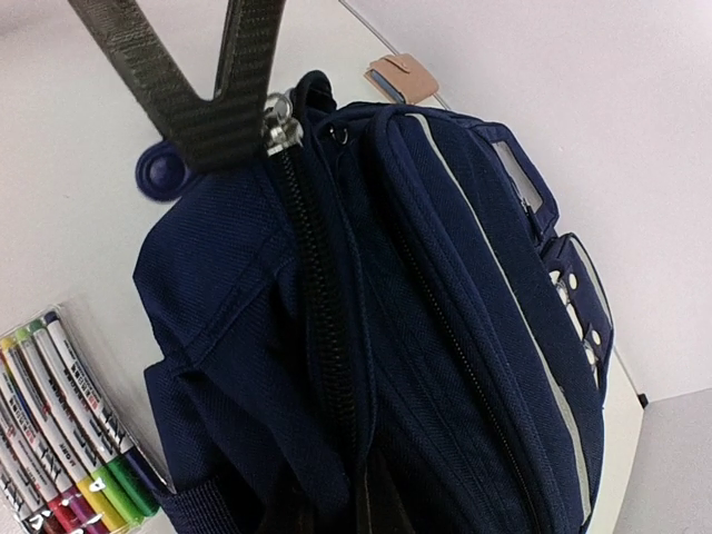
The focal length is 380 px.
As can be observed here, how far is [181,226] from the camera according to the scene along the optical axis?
10.3 cm

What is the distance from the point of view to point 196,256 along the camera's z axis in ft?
0.33

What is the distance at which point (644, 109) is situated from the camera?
1.229ft

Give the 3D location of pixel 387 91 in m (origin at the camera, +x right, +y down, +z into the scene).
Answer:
(0.051, -0.228, 0.460)

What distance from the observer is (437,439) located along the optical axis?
10.9 centimetres

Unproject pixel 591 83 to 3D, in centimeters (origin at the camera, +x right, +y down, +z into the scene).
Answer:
(33.0, -25.0, 40.8)

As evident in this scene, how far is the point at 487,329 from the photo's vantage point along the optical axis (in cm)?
12.0

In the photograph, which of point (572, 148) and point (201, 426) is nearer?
point (201, 426)

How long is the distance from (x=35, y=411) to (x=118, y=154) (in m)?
0.20

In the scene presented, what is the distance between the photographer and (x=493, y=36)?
1.502 ft

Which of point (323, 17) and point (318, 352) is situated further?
point (323, 17)

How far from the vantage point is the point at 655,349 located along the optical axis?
0.53 metres

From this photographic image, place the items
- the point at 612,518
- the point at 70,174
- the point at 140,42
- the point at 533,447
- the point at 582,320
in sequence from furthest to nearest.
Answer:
the point at 612,518, the point at 582,320, the point at 70,174, the point at 533,447, the point at 140,42

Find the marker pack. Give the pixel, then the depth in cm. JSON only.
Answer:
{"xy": [67, 434], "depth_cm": 17.5}

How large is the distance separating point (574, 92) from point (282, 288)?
1.743 feet

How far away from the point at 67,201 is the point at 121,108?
0.10 m

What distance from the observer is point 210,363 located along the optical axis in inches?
3.70

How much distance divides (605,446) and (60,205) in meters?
0.71
